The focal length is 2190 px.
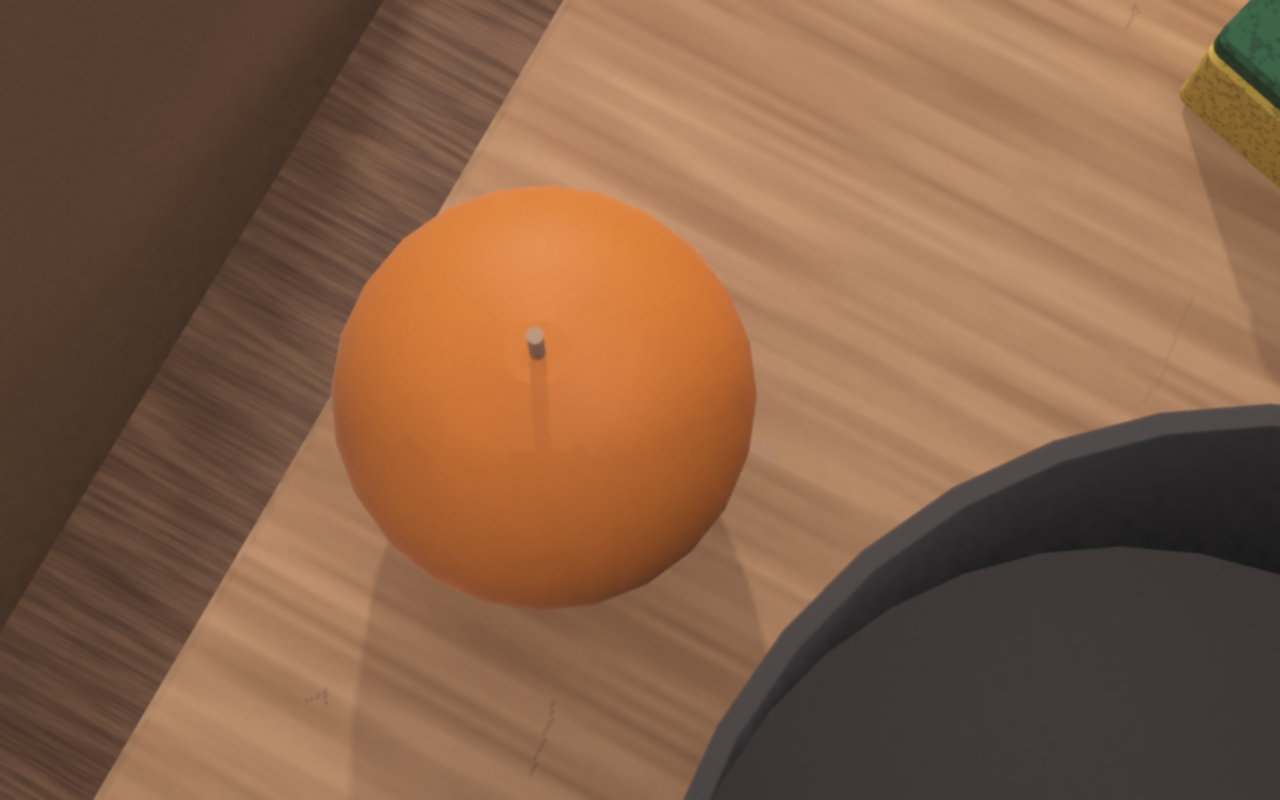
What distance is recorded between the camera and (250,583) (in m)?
0.380

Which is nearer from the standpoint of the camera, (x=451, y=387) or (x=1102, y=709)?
(x=451, y=387)

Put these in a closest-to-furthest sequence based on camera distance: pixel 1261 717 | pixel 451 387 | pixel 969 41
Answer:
pixel 451 387
pixel 1261 717
pixel 969 41

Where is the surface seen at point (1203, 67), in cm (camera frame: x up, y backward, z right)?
(5.8, -38.3, 9.8)

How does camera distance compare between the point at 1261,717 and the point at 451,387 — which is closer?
the point at 451,387

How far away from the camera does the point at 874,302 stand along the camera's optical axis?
392mm

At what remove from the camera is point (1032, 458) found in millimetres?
289

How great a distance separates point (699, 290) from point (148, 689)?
0.947 metres

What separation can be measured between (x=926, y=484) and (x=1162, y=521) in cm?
4.6

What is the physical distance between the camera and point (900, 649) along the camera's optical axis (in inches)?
14.75

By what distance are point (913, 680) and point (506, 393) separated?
0.096 m

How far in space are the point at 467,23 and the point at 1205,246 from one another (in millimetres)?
958

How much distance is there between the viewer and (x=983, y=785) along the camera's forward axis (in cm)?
37.0

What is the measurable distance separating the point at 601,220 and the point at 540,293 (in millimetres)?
18

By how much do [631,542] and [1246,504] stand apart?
95 mm

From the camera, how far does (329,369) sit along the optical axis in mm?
1264

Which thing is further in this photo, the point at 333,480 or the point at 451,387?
the point at 333,480

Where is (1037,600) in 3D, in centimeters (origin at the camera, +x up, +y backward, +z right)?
(-3.4, -37.7, 6.8)

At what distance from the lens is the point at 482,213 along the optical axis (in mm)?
340

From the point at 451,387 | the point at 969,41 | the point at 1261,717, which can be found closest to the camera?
the point at 451,387

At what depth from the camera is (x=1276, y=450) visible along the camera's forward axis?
303 mm

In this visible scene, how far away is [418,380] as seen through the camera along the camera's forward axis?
32.8 centimetres

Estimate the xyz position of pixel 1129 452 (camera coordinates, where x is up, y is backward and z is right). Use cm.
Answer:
(-0.7, -29.7, 6.6)
